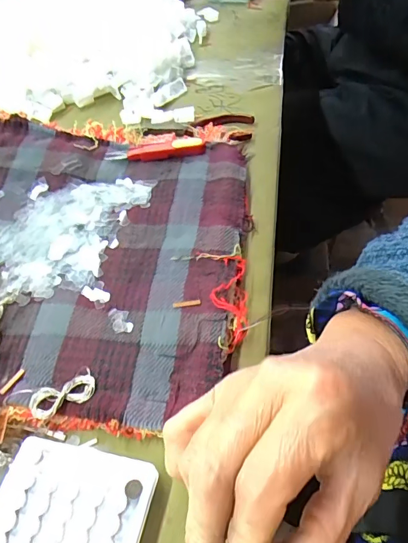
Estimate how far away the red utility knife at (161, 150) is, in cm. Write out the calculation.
Edge pixels: (105, 158), (205, 143)
Actual size across the view ≈ 11.2 cm
Apparent size = √((205 - 105)² + (158 - 143)²) = 101 px
Focal length ≈ 420 px
Distance from the camera = focal length · actual size / apparent size = 420 · 11.2 / 101 = 46.6 cm
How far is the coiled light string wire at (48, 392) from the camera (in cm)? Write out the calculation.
Edge pixels: (28, 406), (95, 384)
Actual size across the view ≈ 5.1 cm
Apparent size = √((95 - 28)² + (406 - 384)²) = 71 px
Distance from the camera = focal length · actual size / apparent size = 420 · 5.1 / 71 = 30.2 cm
